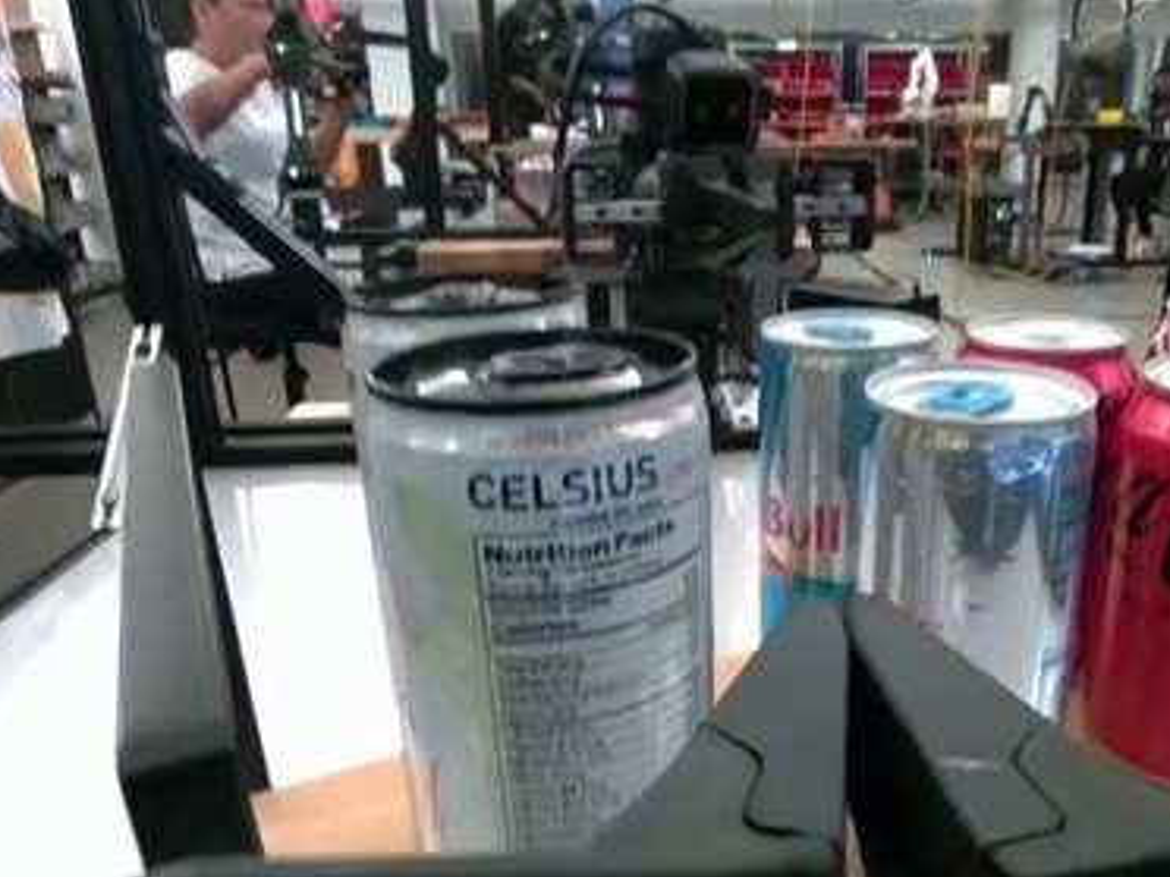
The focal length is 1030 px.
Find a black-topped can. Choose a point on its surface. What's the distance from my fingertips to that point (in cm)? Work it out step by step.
Where the fingertips would meet: at (835, 661), depth ≈ 10.9 cm
Black-topped can: at (536, 460), depth ≈ 14.8 cm
Ahead = object depth − fingertip depth = 14.8 − 10.9 = 3.9 cm
Right of the fingertips ≈ -3.9 cm
Down from the fingertips ≈ -2.2 cm
Total distance = √(ahead² + right² + down²) = √(3.9² + (-3.9)² + (-2.2)²) = 5.9 cm
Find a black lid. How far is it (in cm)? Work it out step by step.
Position in the image: (514, 372)
Edges: (366, 380), (692, 362)
Apparent size = √((692 − 366)² + (380 − 362)²) = 326 px
Actual size ≈ 5.3 cm
Depth = focal length × actual size ÷ apparent size = 1030 × 5.3 ÷ 326 = 16.7 cm
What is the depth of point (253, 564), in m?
0.578
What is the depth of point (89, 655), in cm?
47.9
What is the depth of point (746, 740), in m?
0.074
